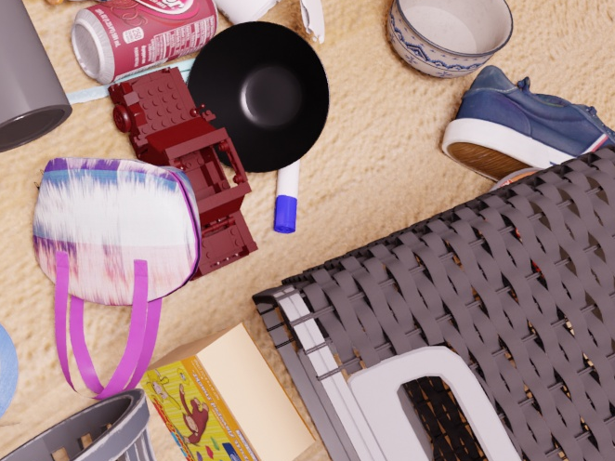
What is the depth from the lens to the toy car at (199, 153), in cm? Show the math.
Opposite edges: (143, 75), (236, 261)
Real size parallel to the image plane ≈ 16.5 cm
Size in the image = √((236 − 143)² + (261 − 75)²) = 208 px
Focal length ≈ 850 px
Depth = focal length × real size ÷ size in the image = 850 × 16.5 ÷ 208 = 67.4 cm
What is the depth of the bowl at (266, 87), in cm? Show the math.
Opposite edges: (219, 32), (309, 150)
Real size parallel to the image plane ≈ 12.5 cm
Size in the image = √((309 − 219)² + (150 − 32)²) = 148 px
Depth = focal length × real size ÷ size in the image = 850 × 12.5 ÷ 148 = 71.8 cm
